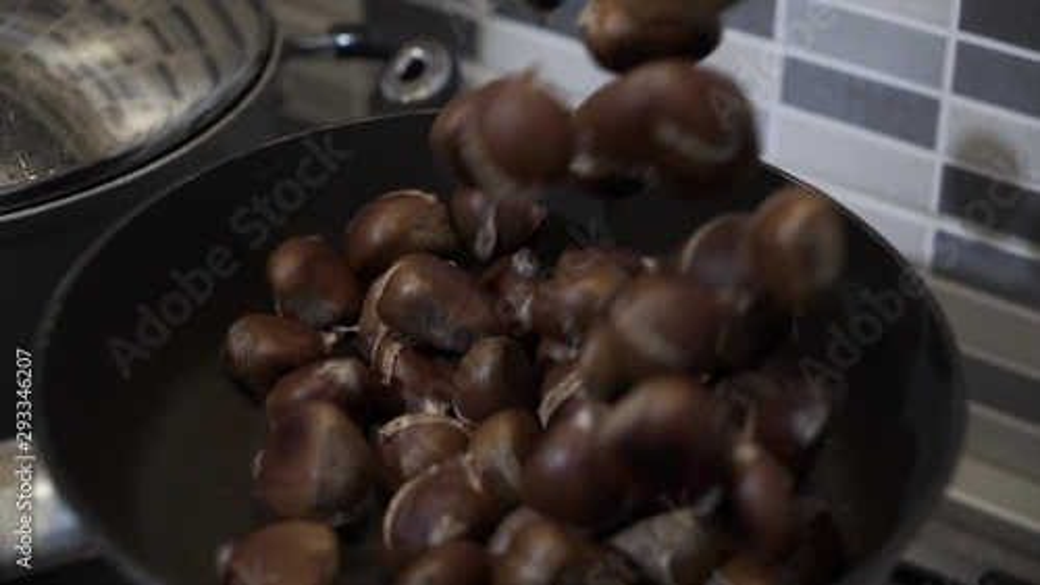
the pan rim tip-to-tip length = 26.2 cm.
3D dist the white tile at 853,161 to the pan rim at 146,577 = 34.0 cm.
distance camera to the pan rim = 60.6 cm.
